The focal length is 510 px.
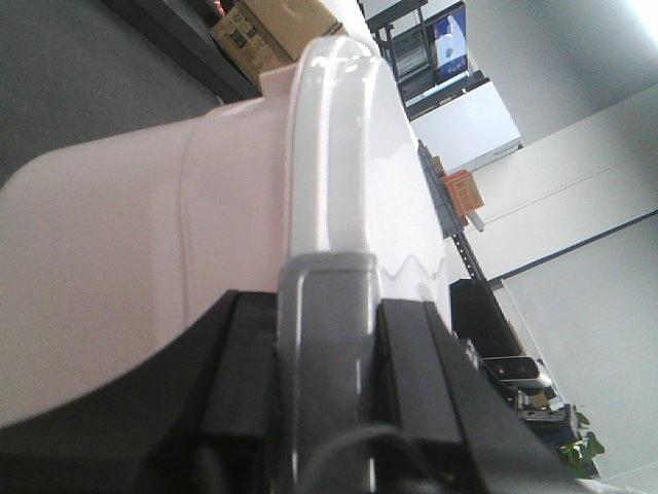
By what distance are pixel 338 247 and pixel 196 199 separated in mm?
53

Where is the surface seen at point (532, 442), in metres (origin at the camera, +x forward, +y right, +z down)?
(0.072, 0.030, 0.031)

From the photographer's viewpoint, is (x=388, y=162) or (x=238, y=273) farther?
(x=388, y=162)

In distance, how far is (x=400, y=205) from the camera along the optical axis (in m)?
0.184

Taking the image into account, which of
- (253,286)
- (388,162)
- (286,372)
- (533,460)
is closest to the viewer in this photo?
(533,460)

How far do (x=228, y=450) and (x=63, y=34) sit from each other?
0.706 m

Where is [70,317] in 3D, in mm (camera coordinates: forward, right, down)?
(147, -70, 27)

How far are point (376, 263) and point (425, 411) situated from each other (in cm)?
3.5

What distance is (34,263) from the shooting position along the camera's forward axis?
15.3cm

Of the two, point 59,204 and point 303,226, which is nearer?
point 303,226

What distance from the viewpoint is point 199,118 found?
0.163 m

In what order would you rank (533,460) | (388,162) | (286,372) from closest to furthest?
(533,460), (286,372), (388,162)

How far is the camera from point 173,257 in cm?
14.0

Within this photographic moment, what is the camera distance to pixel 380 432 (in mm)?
84

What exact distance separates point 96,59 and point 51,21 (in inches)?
2.91

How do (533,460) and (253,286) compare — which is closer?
(533,460)

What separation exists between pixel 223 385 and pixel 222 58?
102.2 cm

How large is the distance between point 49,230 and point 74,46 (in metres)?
0.605

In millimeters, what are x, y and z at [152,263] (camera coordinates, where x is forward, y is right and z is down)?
(141, -45, 11)

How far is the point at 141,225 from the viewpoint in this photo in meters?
0.145

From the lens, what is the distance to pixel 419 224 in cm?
20.5

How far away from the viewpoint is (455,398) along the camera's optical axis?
8.1 centimetres

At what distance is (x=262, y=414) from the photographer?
7.8cm
